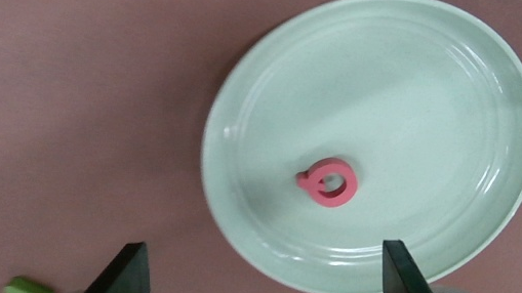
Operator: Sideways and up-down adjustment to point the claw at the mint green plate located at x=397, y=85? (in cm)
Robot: 8 cm to the right / 6 cm up
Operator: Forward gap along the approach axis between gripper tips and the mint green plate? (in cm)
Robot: 8 cm
